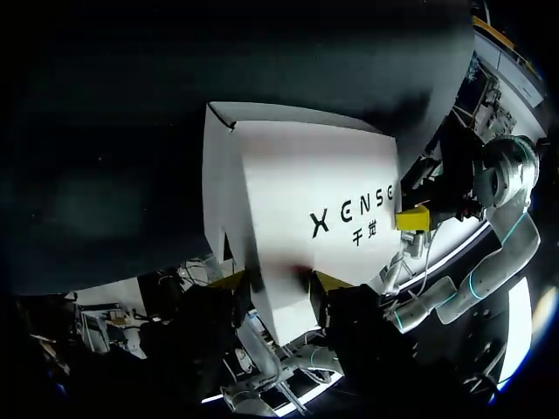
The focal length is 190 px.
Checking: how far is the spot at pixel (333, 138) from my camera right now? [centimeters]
Somewhere near 10.3cm.
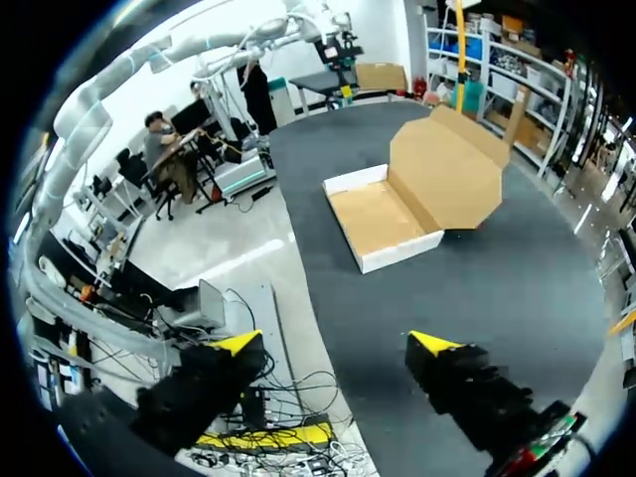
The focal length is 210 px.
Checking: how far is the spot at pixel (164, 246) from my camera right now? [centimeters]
Somewhere near 165.5cm.
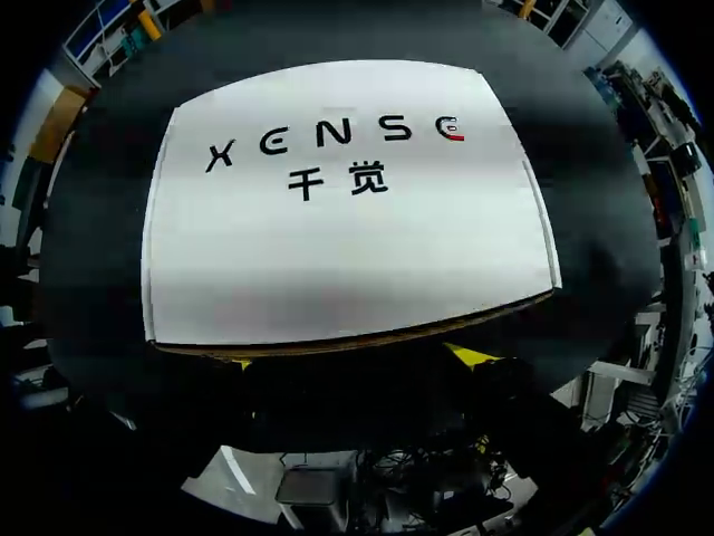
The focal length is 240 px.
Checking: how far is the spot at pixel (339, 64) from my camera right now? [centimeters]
Somewhere near 9.8cm.
